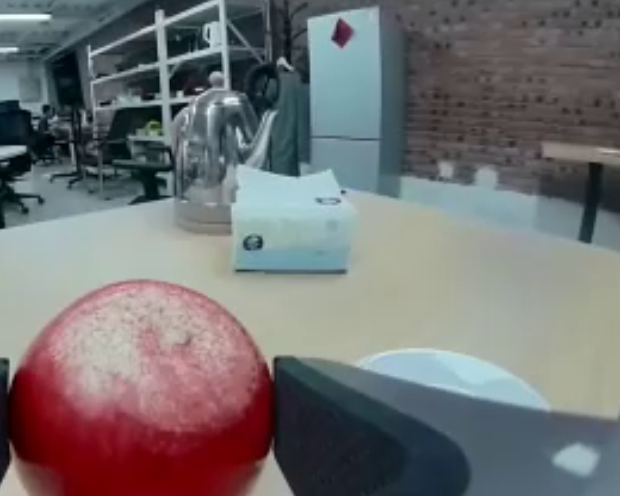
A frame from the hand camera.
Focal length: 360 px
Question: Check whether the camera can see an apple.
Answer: yes

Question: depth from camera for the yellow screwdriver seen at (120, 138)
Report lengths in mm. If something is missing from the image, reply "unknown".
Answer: unknown

